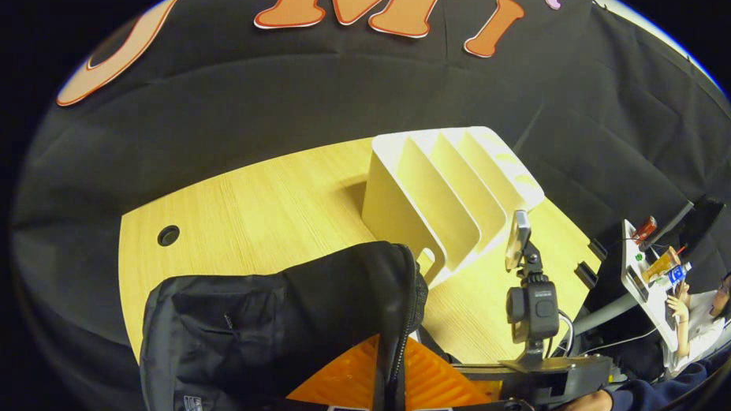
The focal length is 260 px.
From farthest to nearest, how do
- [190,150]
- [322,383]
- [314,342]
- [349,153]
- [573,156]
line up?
[573,156]
[349,153]
[190,150]
[314,342]
[322,383]

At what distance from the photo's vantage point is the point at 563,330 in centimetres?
34.5

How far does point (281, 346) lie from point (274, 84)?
505mm

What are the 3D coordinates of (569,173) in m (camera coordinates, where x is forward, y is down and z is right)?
(0.918, -0.221, 0.968)

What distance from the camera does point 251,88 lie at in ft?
1.33

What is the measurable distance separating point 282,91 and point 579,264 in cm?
87.4

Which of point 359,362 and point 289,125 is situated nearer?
point 359,362

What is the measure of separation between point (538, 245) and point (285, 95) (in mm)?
715

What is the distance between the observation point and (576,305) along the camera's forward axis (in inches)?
15.89

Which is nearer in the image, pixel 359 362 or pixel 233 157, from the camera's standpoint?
pixel 359 362

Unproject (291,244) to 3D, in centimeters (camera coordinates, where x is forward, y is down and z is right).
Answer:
(42.7, 7.6, -13.2)

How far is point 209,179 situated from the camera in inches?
20.50

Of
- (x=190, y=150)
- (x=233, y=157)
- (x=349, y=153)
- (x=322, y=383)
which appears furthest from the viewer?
(x=349, y=153)

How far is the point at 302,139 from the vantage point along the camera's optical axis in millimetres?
598

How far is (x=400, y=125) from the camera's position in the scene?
28.84 inches

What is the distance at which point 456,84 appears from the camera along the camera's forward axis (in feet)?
2.15

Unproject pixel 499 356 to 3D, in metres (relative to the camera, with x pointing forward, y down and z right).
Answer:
(0.309, 0.286, 0.227)

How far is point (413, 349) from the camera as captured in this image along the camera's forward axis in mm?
106

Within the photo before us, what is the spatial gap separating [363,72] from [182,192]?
1.674 ft

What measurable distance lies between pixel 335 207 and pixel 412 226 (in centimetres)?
20.9

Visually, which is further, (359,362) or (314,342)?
(314,342)

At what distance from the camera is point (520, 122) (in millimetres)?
1045

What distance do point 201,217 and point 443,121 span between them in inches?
30.94
